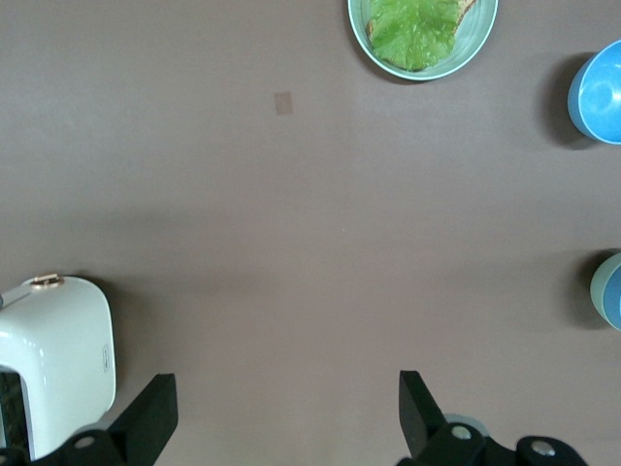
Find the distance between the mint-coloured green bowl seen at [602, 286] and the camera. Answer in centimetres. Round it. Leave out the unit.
56
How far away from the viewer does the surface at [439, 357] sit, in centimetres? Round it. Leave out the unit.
62
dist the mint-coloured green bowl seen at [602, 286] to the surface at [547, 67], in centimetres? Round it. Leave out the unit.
33
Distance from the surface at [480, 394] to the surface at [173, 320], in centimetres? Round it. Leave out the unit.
53
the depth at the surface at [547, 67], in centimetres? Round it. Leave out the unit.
53
